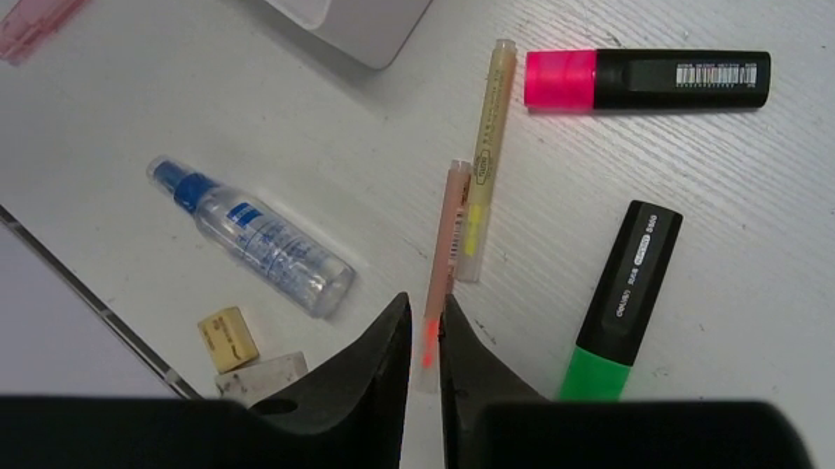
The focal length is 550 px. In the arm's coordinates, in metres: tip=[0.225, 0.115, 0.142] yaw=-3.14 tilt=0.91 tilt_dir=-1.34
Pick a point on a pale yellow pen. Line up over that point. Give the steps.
Pale yellow pen: at (488, 153)
Going straight down, the gripper lands at: (508, 276)
Offset right in the image ≈ -0.009 m
Offset up in the image ≈ 0.061 m
Image right, in the arm's axes = (cos(yaw), sin(yaw)) = (cos(-3.14), sin(-3.14)) = (-1.000, -0.002)
Image up, in the arm's axes = (-sin(yaw), cos(yaw)) = (0.002, -1.000)
Move = offset right · image right + offset up · image up = -0.009 · (-1.000, -0.002) + 0.061 · (0.002, -1.000) = (0.009, -0.061) m
New position = tip + move = (0.225, 0.115) + (0.009, -0.061) = (0.234, 0.054) m
Length of the move = √(0.009² + (-0.061)²) = 0.062 m
Already lined up (within 0.02 m)? 0.062 ≥ 0.02, so no
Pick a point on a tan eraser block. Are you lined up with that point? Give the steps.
Tan eraser block: at (229, 336)
Going straight down, the gripper lands at: (508, 276)
Offset right in the image ≈ -0.157 m
Offset up in the image ≈ -0.038 m
Image right, in the arm's axes = (cos(yaw), sin(yaw)) = (cos(-3.14), sin(-3.14)) = (-1.000, -0.002)
Image up, in the arm's axes = (-sin(yaw), cos(yaw)) = (0.002, -1.000)
Move = offset right · image right + offset up · image up = -0.157 · (-1.000, -0.002) + (-0.038) · (0.002, -1.000) = (0.157, 0.038) m
New position = tip + move = (0.225, 0.115) + (0.157, 0.038) = (0.382, 0.153) m
Length of the move = √(0.157² + 0.038²) = 0.162 m
Lined up (within 0.02 m)? 0.162 ≥ 0.02, so no
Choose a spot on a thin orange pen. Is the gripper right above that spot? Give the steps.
Thin orange pen: at (451, 230)
Going straight down, the gripper lands at: (508, 276)
Offset right in the image ≈ -0.028 m
Offset up in the image ≈ 0.023 m
Image right, in the arm's axes = (cos(yaw), sin(yaw)) = (cos(-3.14), sin(-3.14)) = (-1.000, -0.002)
Image up, in the arm's axes = (-sin(yaw), cos(yaw)) = (0.002, -1.000)
Move = offset right · image right + offset up · image up = -0.028 · (-1.000, -0.002) + 0.023 · (0.002, -1.000) = (0.028, -0.023) m
New position = tip + move = (0.225, 0.115) + (0.028, -0.023) = (0.253, 0.092) m
Length of the move = √(0.028² + (-0.023)²) = 0.036 m
Lined up (within 0.02 m)? 0.036 ≥ 0.02, so no
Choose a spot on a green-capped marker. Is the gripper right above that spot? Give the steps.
Green-capped marker: at (624, 300)
Going straight down, the gripper lands at: (508, 276)
Offset right in the image ≈ 0.055 m
Offset up in the image ≈ -0.008 m
Image right, in the arm's axes = (cos(yaw), sin(yaw)) = (cos(-3.14), sin(-3.14)) = (-1.000, -0.002)
Image up, in the arm's axes = (-sin(yaw), cos(yaw)) = (0.002, -1.000)
Move = offset right · image right + offset up · image up = 0.055 · (-1.000, -0.002) + (-0.008) · (0.002, -1.000) = (-0.055, 0.008) m
New position = tip + move = (0.225, 0.115) + (-0.055, 0.008) = (0.170, 0.123) m
Length of the move = √((-0.055)² + 0.008²) = 0.056 m
Lined up (within 0.02 m)? 0.056 ≥ 0.02, so no
